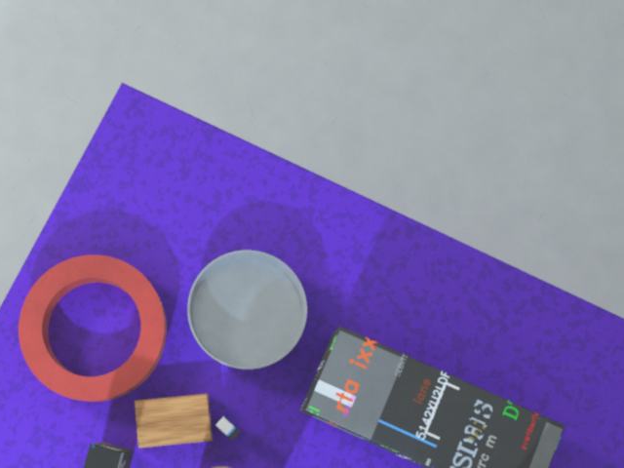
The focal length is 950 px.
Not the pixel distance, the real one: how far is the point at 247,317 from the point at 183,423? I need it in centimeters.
9.7 centimeters
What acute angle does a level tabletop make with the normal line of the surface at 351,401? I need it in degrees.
90°
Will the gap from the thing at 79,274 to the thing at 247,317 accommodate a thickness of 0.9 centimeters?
Yes
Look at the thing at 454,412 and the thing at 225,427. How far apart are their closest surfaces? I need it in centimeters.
4.9 centimeters
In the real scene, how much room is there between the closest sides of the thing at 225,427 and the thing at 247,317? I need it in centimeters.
3.7 centimeters
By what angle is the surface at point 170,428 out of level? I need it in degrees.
0°
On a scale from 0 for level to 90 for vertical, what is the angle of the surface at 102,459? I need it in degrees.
0°
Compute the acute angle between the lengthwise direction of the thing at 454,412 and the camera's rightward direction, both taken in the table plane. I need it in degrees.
23°
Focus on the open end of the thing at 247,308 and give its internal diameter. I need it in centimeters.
8.8 centimeters
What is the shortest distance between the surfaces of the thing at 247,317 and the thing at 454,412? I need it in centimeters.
2.3 centimeters
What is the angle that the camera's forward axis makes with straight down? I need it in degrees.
12°
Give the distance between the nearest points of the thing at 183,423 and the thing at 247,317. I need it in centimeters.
2.5 centimeters
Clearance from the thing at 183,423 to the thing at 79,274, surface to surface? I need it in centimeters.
0.9 centimeters
